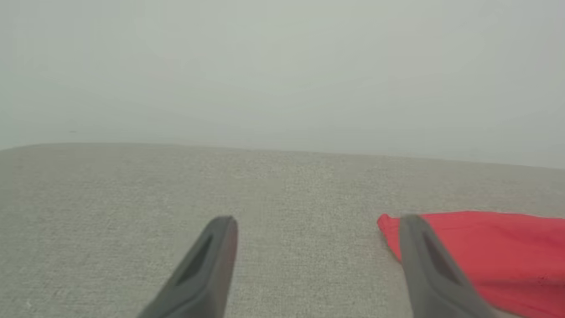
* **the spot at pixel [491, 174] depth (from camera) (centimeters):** 43.8
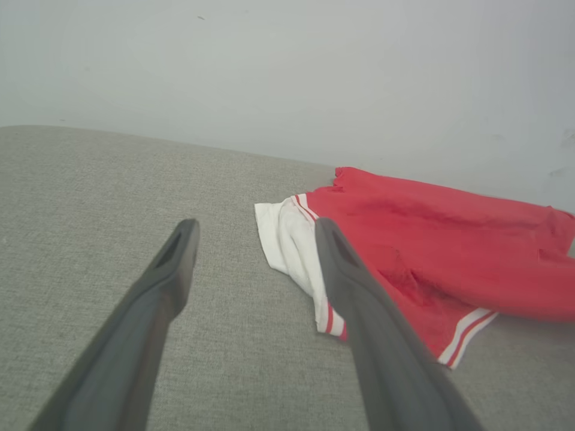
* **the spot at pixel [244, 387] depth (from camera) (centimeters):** 17.9
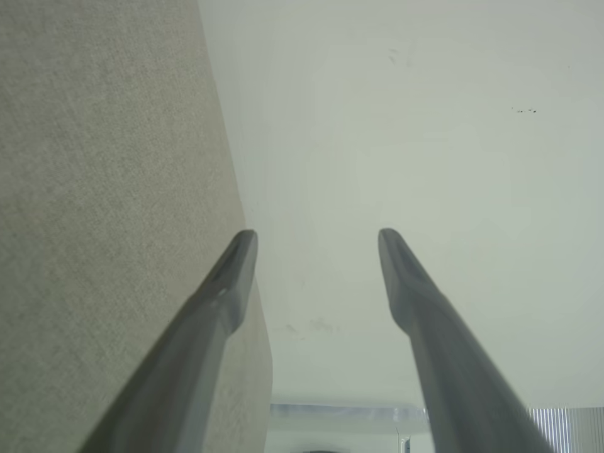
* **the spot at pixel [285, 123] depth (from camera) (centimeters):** 58.7
